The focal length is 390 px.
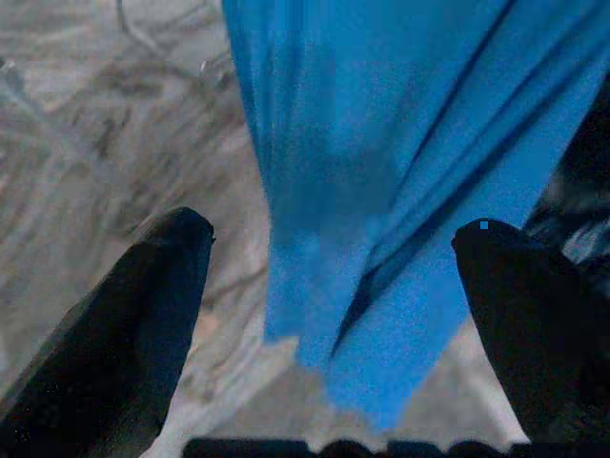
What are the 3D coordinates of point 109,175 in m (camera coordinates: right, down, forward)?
(-0.475, -0.122, 0.935)

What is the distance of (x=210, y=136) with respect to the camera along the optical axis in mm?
1002

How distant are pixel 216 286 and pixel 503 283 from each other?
0.744m

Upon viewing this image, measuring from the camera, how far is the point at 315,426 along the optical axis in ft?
2.103

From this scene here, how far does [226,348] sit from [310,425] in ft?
0.656

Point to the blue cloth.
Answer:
[381, 191]

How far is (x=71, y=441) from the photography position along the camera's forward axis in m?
0.054

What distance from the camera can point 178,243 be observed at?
8.1cm

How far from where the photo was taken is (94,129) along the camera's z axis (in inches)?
40.12

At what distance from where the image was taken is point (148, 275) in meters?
0.067

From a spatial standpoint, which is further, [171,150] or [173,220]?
[171,150]

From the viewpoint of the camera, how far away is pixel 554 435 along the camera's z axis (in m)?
0.065

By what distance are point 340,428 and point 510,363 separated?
64.2 centimetres

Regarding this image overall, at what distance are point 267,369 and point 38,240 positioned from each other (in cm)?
58.7

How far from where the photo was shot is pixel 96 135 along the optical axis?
1.006 meters

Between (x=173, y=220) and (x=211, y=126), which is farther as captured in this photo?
(x=211, y=126)

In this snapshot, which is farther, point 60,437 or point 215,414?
point 215,414

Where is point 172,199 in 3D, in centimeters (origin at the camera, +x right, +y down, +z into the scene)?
(-30.8, -5.9, 89.6)
